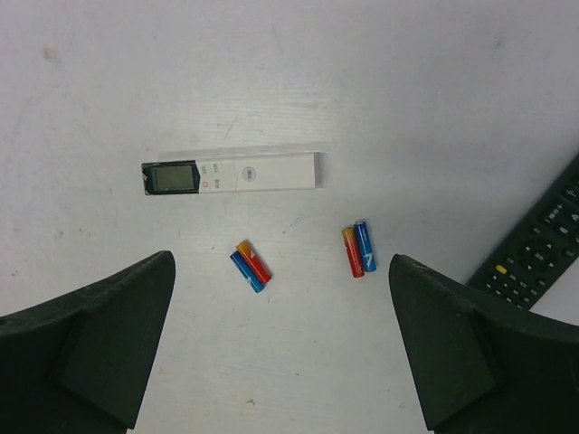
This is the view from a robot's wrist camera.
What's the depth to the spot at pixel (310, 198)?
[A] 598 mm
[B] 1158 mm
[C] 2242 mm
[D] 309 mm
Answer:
D
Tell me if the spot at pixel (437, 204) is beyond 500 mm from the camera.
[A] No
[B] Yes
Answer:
A
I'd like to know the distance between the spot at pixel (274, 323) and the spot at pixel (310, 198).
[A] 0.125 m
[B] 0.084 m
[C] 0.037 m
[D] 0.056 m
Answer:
A
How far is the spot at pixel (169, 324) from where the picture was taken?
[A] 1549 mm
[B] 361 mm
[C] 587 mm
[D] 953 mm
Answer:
B
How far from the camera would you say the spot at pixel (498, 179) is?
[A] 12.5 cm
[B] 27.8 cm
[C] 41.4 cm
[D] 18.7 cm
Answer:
B
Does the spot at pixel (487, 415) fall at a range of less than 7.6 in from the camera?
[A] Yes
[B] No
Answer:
A
